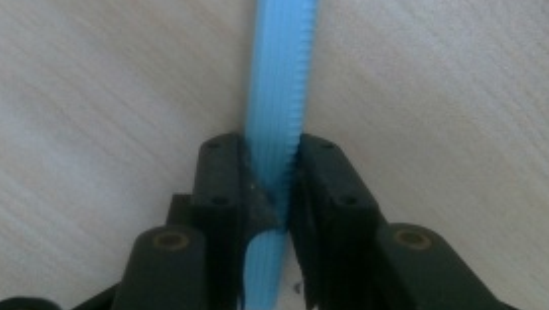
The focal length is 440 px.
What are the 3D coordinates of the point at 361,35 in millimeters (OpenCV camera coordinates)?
(20, -28, 104)

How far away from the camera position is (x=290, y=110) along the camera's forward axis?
0.291 ft

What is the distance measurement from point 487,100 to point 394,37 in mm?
29

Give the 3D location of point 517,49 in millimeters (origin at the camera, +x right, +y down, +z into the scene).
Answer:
(56, -25, 108)

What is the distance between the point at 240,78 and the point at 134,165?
1.41 inches

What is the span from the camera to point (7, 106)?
0.103 metres

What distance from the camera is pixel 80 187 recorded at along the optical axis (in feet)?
0.367

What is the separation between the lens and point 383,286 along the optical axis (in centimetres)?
6.7

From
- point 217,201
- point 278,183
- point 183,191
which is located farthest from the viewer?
point 183,191

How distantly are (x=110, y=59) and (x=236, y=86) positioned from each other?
1.21 inches

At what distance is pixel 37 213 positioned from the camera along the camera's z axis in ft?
0.372

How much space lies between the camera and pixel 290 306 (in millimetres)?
131

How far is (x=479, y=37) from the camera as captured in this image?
10.7 centimetres

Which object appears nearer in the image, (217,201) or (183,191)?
(217,201)

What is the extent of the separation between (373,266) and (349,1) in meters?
0.060

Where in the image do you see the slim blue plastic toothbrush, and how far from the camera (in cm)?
(284, 80), 8.7 cm

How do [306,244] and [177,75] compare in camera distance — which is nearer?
[306,244]

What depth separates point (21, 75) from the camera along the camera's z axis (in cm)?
10.0
